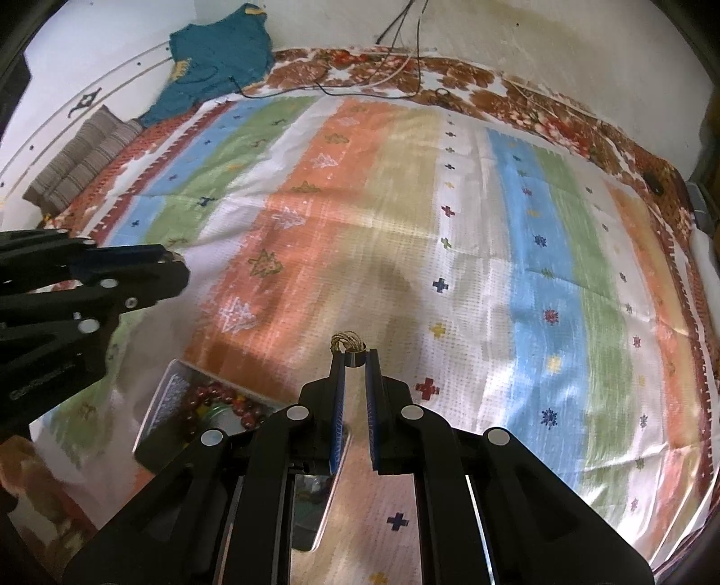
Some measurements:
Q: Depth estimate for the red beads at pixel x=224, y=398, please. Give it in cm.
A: 19.6
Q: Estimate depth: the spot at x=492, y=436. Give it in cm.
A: 6.4
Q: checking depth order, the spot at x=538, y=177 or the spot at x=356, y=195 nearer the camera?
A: spot at x=356, y=195
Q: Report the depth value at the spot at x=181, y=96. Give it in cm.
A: 52.8
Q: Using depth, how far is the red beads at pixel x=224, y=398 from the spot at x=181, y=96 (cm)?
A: 85.2
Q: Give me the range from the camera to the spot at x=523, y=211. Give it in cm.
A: 34.2
